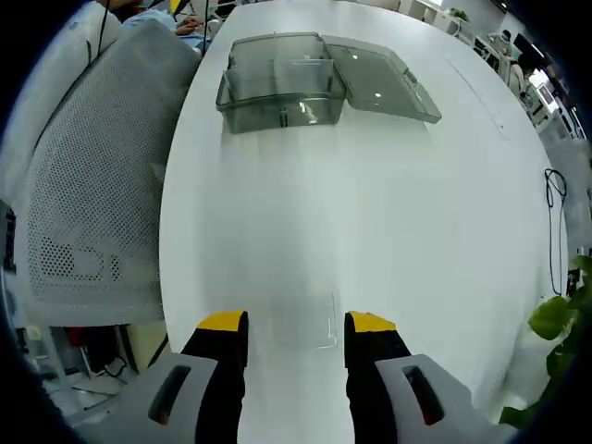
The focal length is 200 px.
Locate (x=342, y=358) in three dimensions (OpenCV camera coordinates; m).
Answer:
(0.038, 0.109, 0.131)

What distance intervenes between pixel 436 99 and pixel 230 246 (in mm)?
342

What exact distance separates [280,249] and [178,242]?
96 millimetres

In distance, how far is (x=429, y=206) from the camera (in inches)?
6.21

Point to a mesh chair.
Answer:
(102,166)

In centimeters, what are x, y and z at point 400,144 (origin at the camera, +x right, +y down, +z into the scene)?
(11.0, -8.6, 17.3)

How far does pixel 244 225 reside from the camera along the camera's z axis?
15.7cm

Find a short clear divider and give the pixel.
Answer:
(313, 319)

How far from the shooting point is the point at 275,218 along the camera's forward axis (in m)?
0.158

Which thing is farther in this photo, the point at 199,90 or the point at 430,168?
the point at 199,90

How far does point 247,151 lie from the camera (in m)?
0.173

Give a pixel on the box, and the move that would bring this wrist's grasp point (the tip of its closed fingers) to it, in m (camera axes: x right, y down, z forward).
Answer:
(277, 84), offset (-0.028, -0.235, 0.067)

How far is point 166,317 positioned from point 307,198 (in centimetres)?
17.3

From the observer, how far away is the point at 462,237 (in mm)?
150

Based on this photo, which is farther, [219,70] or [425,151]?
[219,70]

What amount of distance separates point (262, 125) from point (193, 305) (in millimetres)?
176

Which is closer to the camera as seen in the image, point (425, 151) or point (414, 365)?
point (414, 365)

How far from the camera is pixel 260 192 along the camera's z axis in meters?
0.163

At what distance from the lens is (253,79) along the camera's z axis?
0.198m

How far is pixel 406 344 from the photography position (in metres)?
0.131
